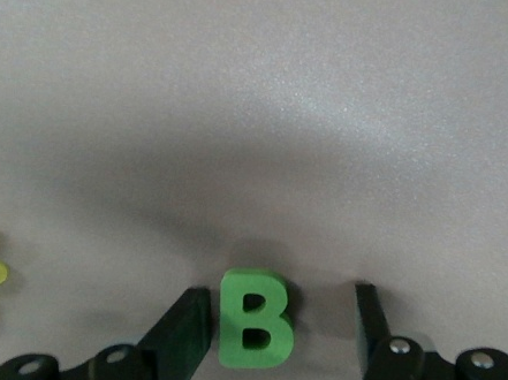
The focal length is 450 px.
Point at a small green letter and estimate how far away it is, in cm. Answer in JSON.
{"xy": [257, 339], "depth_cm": 14.8}
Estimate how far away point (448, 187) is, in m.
0.154
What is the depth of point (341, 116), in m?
0.153
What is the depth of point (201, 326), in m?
0.148
